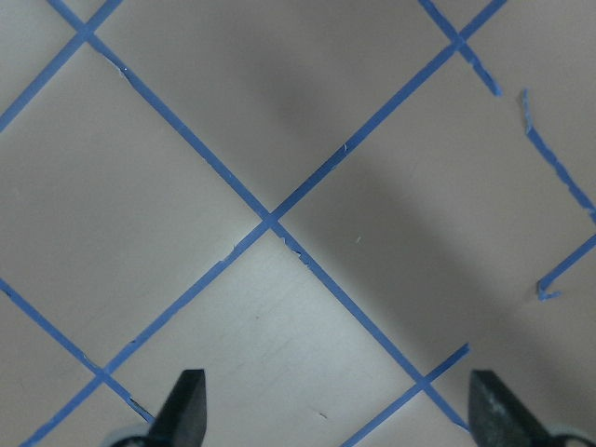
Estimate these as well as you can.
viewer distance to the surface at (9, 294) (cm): 45
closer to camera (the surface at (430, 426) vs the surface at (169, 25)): surface at (169, 25)
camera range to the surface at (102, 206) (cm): 44
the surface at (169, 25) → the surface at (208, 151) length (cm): 12
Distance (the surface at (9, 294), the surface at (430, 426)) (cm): 48
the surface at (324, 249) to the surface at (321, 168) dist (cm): 8
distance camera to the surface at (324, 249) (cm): 45
